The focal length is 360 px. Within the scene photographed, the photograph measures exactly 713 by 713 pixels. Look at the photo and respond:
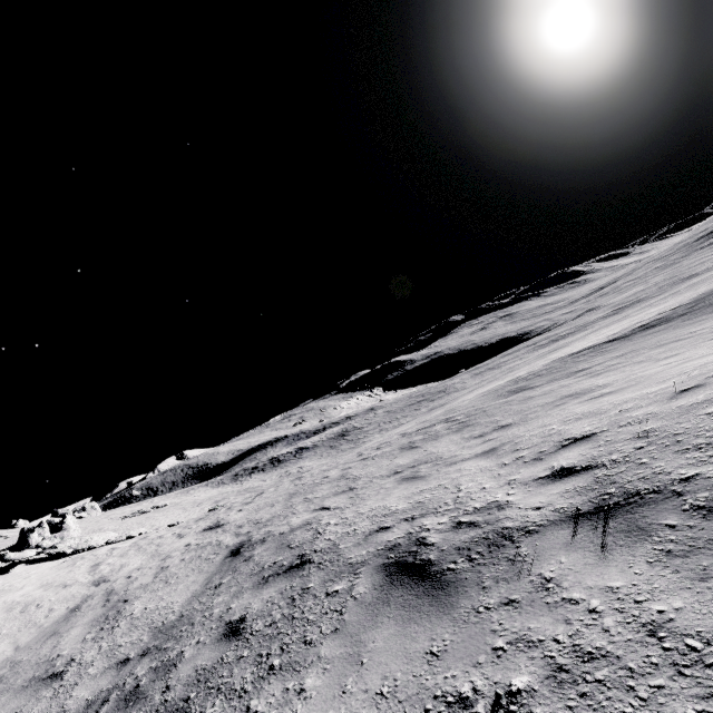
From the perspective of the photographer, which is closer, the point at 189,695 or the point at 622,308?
the point at 189,695

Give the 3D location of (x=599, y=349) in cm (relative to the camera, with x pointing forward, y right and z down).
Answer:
(1598, 1091, -32)

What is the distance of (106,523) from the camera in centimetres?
4556

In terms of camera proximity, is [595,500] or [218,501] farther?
[218,501]

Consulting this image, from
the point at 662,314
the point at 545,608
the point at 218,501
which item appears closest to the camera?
the point at 545,608

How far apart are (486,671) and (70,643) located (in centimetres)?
799

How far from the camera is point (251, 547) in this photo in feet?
24.3

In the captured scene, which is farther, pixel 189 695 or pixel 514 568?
pixel 189 695

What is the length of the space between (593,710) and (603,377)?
32.1ft

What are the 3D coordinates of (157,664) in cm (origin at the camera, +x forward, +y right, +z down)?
(433, -241, 374)

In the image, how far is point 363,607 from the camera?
3.13 meters

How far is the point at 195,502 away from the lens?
46.7 metres

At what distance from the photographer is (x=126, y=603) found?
7.25m

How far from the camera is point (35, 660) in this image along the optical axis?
20.4 ft

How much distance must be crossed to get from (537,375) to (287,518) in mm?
13267

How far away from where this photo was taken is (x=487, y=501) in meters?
4.03

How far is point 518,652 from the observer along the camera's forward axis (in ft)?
6.23

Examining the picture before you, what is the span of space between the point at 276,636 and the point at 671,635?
3229 millimetres

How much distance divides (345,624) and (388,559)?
824 mm

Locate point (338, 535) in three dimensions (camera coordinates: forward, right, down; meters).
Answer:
(5.27, -0.27, 2.64)

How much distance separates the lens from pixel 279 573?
5082 mm

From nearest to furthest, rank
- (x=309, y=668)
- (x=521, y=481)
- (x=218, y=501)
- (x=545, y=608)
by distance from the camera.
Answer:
(x=545, y=608)
(x=309, y=668)
(x=521, y=481)
(x=218, y=501)

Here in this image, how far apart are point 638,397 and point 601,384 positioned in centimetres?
380
